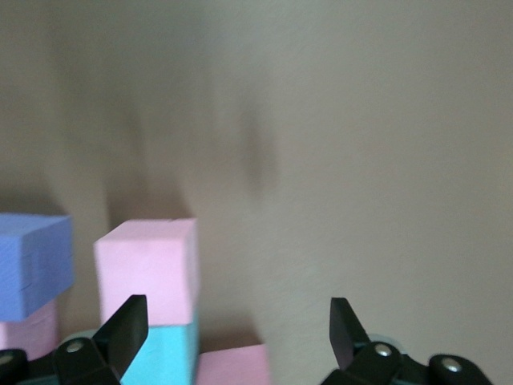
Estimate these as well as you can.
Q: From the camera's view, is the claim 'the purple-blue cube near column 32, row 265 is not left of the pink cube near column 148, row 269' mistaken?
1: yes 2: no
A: 1
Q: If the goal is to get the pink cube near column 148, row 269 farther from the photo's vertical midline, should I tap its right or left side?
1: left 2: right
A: 2
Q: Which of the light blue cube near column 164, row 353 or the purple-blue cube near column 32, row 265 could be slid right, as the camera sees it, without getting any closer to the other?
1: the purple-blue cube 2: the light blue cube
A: 2
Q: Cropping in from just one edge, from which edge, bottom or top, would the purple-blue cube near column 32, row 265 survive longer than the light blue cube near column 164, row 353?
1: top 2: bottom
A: 2
